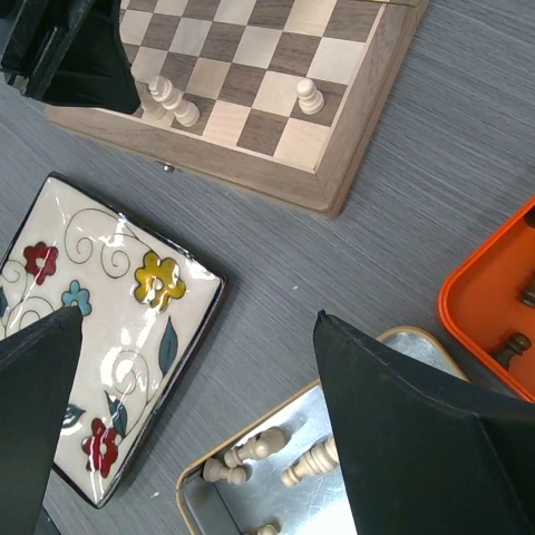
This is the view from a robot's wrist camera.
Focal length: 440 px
Relative to where the hand is now, is the pale pawn seen at (268,443) left or right?
Right.
Relative to where the hand is now, is the flowered plate seen at (147,298) left or right?
Left.
Relative to where the hand is now, is the orange tray seen at (482,309) left or right?
Right.
Relative to where the hand is now, is the board seen at (236,56) left or right?
Right.
What distance along the pointing axis separates the jaws from the pale pawn seen at (268,443)? Answer in cm.
1.1 centimetres.
Still short of the orange tray seen at (482,309) after the jaws advance 4.5 centimetres straight ahead? Write 1 for yes and 0 for no.
1
